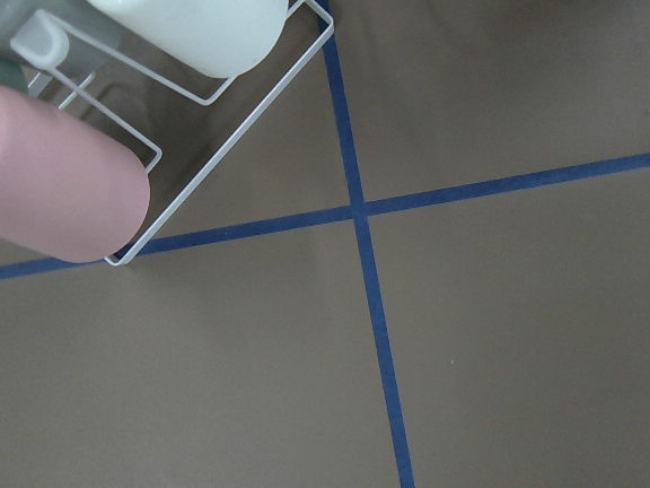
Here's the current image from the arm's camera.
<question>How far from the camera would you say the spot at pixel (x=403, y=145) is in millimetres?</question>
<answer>Roughly 362 mm</answer>
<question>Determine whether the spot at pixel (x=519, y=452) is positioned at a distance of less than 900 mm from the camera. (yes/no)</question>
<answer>Yes</answer>
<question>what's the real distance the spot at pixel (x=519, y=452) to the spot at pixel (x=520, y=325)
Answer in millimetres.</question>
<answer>Roughly 88 mm</answer>
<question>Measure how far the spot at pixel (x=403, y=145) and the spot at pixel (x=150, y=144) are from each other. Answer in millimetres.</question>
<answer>Roughly 169 mm</answer>
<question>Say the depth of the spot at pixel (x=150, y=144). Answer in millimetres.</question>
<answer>Roughly 347 mm</answer>
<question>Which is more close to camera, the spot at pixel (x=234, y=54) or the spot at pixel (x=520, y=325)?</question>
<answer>The spot at pixel (x=234, y=54)</answer>
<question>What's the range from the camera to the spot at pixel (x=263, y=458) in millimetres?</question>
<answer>Roughly 374 mm</answer>
